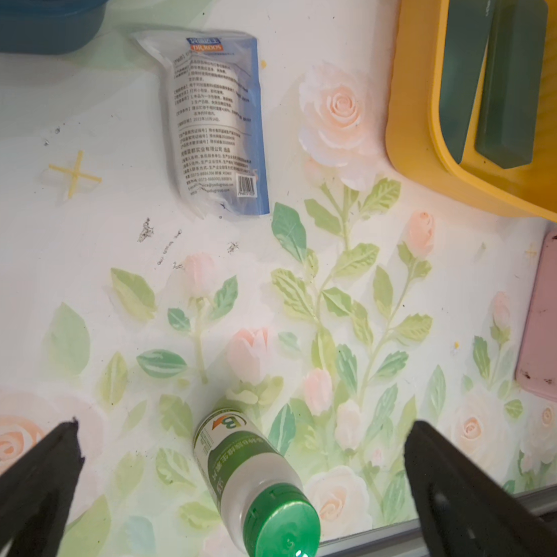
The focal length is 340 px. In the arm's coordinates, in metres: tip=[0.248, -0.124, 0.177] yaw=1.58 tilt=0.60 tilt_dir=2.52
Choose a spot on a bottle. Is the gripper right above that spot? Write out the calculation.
Bottle: at (268, 515)
Spot straight below the gripper: (162, 325)
Offset right in the image ≈ 0.038 m
Offset up in the image ≈ -0.074 m
Image right, in the arm's axes = (cos(yaw), sin(yaw)) = (cos(1.58), sin(1.58)) = (-0.009, 1.000)
Image up, in the arm's axes = (-sin(yaw), cos(yaw)) = (-1.000, -0.009)
Move = offset right × image right + offset up × image up = 0.038 × (-0.009, 1.000) + (-0.074) × (-1.000, -0.009) = (0.074, 0.039) m
New position = tip + move = (0.248, -0.124) + (0.074, 0.039) = (0.322, -0.085) m
Length of the move = √(0.074² + 0.039²) = 0.084 m
Lined up (within 0.02 m)? 0.084 ≥ 0.02, so no
